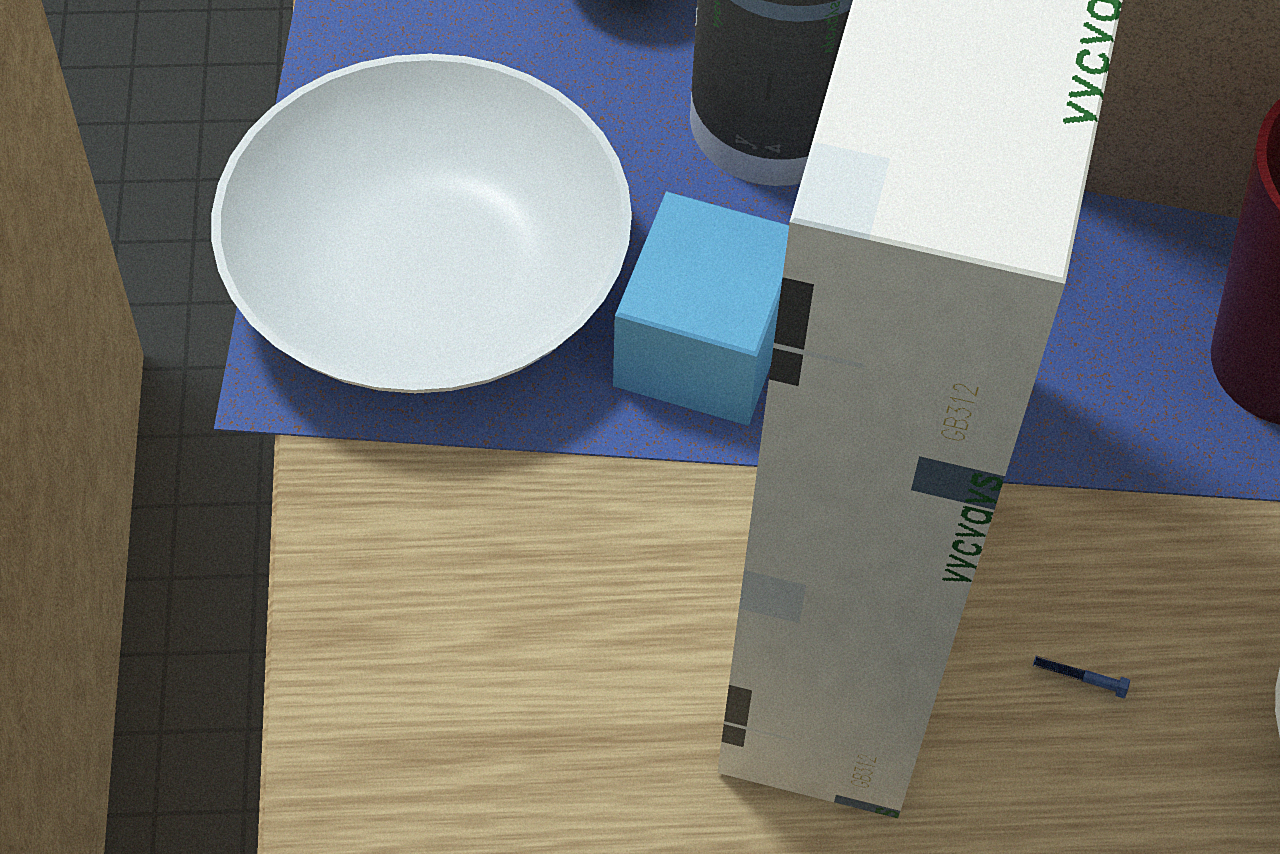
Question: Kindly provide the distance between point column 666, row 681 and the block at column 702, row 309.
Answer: 11.9 centimetres

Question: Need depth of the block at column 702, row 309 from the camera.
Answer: 73.5 centimetres

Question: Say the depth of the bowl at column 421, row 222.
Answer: 80.0 centimetres

